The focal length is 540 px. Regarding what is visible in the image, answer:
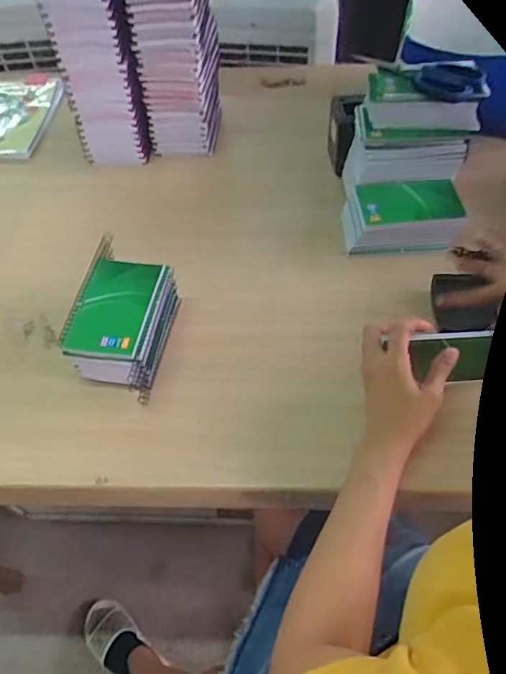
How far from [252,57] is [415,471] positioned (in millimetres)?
971

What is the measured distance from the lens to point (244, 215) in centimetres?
84.8

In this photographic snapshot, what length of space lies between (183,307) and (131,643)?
954mm

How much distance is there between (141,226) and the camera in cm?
82.5

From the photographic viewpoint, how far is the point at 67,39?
76.1cm

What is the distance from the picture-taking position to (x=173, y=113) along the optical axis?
34.92 inches

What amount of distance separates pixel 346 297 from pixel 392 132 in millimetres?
244

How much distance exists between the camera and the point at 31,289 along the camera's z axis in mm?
756

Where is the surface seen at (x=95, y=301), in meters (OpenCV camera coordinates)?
(-0.184, -0.042, 0.629)

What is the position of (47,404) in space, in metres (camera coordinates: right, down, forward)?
(-0.245, 0.080, 0.641)

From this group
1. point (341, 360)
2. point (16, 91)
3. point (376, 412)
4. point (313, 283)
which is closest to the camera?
point (376, 412)

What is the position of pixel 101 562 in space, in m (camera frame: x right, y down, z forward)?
(-0.423, 0.631, 1.503)

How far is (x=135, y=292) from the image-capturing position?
0.63m

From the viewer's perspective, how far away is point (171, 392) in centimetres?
64.5

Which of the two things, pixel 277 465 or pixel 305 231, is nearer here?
pixel 277 465

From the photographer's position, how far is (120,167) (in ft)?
3.10

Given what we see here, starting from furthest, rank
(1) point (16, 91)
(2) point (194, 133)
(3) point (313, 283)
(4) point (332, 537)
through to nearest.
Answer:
(1) point (16, 91) → (2) point (194, 133) → (3) point (313, 283) → (4) point (332, 537)

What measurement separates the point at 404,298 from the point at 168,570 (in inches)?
44.42

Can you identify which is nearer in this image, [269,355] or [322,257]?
[269,355]

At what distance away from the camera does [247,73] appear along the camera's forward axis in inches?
45.27

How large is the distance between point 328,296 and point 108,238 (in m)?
0.30

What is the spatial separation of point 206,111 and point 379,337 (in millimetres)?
532

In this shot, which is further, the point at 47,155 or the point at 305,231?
the point at 47,155
